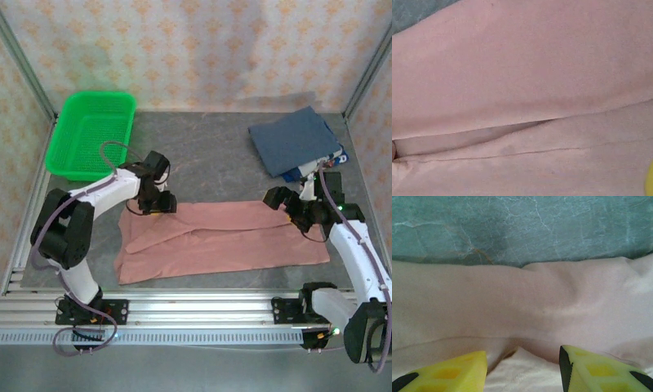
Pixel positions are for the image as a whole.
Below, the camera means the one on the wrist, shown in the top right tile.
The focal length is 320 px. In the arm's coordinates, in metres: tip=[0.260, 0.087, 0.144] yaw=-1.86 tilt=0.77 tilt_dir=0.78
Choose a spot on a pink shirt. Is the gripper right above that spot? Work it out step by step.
Pink shirt: pixel (562, 72)
Going straight down, the gripper lands at: (623, 93)
Gap right in the image ~ -0.040 m
Gap up in the image ~ 0.009 m
Image right, in the arm's axes = (cos(yaw), sin(yaw)) = (cos(-1.86), sin(-1.86)) = (-0.285, -0.958)
Image up, in the arm's axes = (-sin(yaw), cos(yaw)) = (0.958, -0.285)
Move = gap right * image right + gap up * image up = -0.040 * (-0.285, -0.958) + 0.009 * (0.958, -0.285) = (0.020, 0.036) m
Goal = tip + move = (0.260, 0.087) + (0.020, 0.036) = (0.280, 0.123) m
Length of the move = sqrt(0.020**2 + 0.036**2) = 0.041 m
Lined up (within 0.02 m)? 0.041 >= 0.02, so no
